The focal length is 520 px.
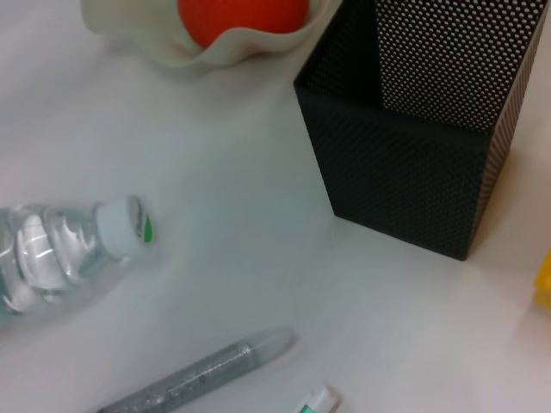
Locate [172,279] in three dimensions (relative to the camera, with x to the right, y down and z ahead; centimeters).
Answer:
(-5.9, 3.9, 28.5)

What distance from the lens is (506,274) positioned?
0.245 m

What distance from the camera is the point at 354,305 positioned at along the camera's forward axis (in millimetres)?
255

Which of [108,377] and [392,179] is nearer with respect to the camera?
[392,179]

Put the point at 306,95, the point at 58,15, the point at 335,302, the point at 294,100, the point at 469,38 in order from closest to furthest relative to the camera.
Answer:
the point at 306,95 → the point at 469,38 → the point at 335,302 → the point at 294,100 → the point at 58,15

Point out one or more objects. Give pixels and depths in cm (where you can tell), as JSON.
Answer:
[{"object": "yellow trash can", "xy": [544, 280]}, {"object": "green art knife", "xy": [314, 403]}, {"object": "grey glue pen", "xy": [198, 379], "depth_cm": 24.8}, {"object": "pen holder", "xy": [421, 163], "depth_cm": 19.3}, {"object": "bottle", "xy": [60, 258]}, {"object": "orange", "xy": [242, 15], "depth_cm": 31.0}]

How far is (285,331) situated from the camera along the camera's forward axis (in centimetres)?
25.7

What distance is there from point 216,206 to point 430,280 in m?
0.125

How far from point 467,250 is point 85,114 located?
0.864ft

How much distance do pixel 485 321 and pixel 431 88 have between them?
0.112 m

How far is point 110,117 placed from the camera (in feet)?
1.158

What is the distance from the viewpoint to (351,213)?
26.7cm

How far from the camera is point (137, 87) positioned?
1.183ft

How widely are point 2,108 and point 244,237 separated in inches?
8.82

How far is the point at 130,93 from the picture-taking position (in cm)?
35.9

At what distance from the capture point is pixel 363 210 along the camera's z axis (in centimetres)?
25.5

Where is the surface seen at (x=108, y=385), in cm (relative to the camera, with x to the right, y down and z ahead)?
(-8.7, 9.0, 26.6)

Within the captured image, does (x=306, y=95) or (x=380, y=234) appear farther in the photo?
(x=380, y=234)
